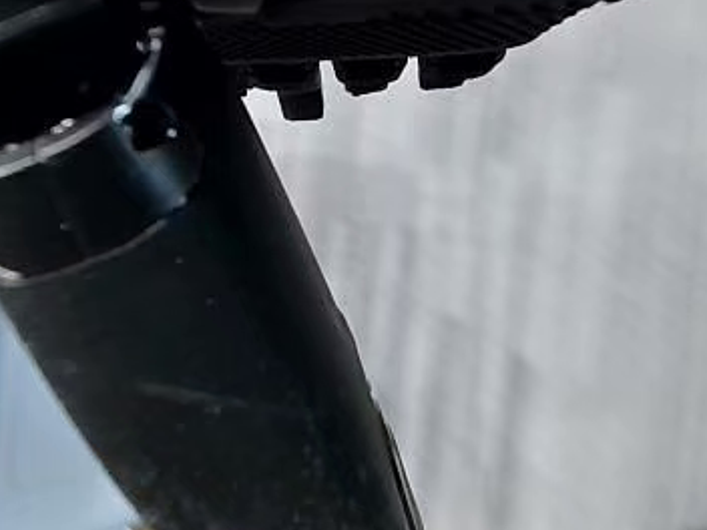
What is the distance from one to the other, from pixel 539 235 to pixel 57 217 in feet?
2.203

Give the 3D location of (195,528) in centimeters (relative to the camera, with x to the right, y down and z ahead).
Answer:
(-2.0, 3.3, 8.0)

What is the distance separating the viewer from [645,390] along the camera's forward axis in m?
0.617

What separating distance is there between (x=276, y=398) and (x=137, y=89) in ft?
0.130

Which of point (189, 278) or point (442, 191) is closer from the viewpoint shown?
point (189, 278)

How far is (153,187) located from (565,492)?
2.291 feet

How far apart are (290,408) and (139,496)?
2.1 centimetres

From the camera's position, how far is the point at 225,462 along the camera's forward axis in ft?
0.252

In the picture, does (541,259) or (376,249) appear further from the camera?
(376,249)

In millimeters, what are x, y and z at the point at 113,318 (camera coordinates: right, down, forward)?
(-26, 6, 65)

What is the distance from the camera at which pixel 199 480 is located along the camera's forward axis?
76 mm

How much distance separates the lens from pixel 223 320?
68mm

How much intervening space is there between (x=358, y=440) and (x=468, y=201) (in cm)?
68.7

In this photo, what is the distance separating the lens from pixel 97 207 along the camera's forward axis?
0.060m

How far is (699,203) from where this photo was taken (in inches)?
22.96

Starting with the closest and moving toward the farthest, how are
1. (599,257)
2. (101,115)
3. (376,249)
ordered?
(101,115) < (599,257) < (376,249)

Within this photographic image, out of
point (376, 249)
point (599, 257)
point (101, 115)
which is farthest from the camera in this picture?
point (376, 249)

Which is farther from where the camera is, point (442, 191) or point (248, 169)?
point (442, 191)

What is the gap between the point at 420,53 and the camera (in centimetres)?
7.9

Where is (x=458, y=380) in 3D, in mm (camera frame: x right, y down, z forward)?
(124, 137, 763)

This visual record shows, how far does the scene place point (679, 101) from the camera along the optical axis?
59.4 centimetres

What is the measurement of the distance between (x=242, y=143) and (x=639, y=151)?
0.630 m

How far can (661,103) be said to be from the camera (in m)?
0.603
